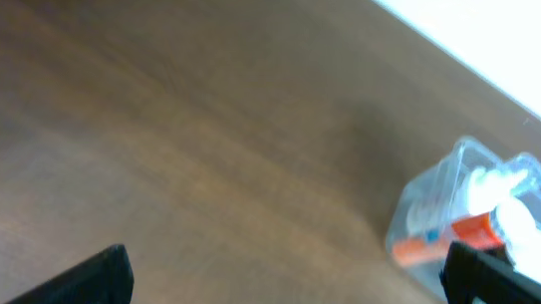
**Question:** Between the spot at (x=121, y=103) and the spot at (x=462, y=57), which is at greater depth?
**Answer:** spot at (x=462, y=57)

**Question:** What's the camera depth reading for the spot at (x=89, y=171) in centimeters? Digits only.
**Answer:** 28.8

**Question:** Quick one: depth of the spot at (x=503, y=45) in centimeters? Digits only.
**Answer:** 54.8

**Question:** Find the real distance, not the image one, between the spot at (x=89, y=171) and the spot at (x=121, y=103). I need it in centimeters. Digits only.
**Answer:** 7.5

**Question:** Please report the distance between the lens and the spot at (x=63, y=9). I need it in centimeters. Digits only.
**Answer:** 34.9

**Question:** distance camera the spot at (x=114, y=31)
I need it in centimeters. Digits only.
**Answer:** 35.9

**Question:** Camera distance of the spot at (x=485, y=23) in centimeters? Digits only.
**Answer:** 53.6

